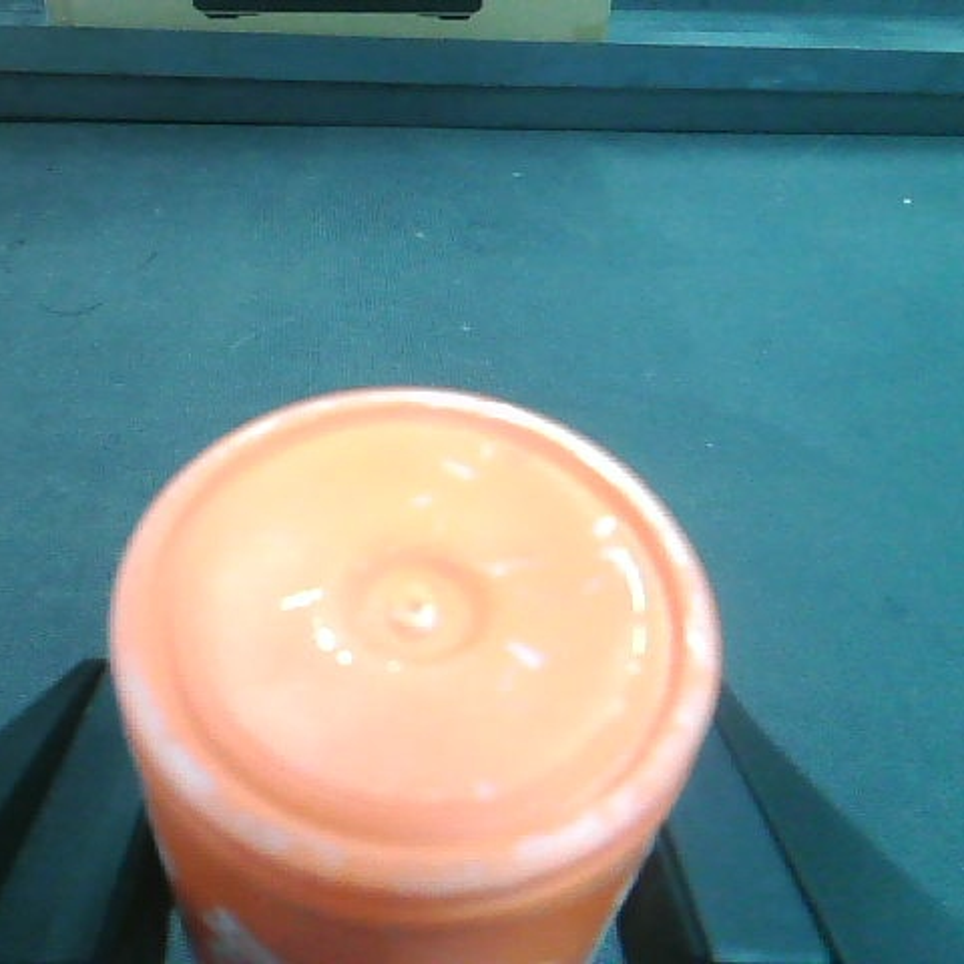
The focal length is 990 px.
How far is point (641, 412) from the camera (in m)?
0.59
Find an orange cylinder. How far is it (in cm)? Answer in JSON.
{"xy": [414, 637], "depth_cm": 8.4}
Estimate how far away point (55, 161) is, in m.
0.78
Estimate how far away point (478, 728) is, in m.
0.08
